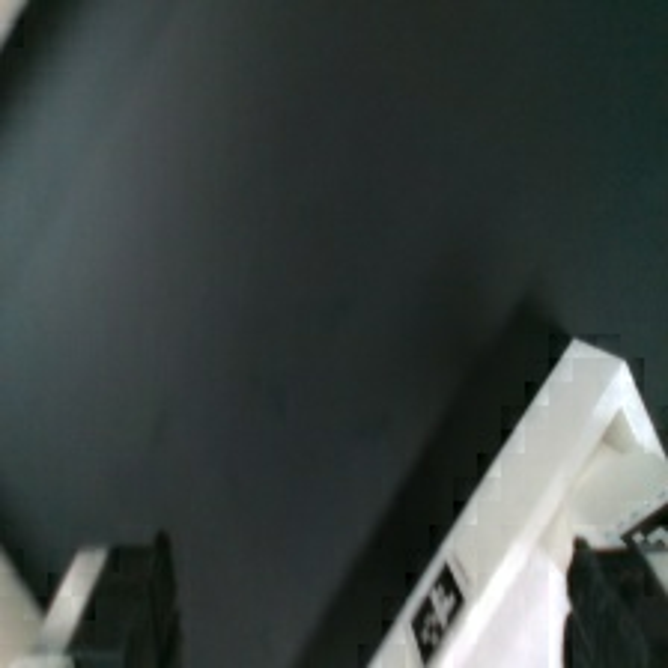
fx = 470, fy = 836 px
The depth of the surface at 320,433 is 18cm.
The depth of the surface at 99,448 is 18cm.
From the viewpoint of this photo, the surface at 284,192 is 18cm away.
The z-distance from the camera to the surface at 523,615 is 20cm.
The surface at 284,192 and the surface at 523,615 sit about 14cm from each other.
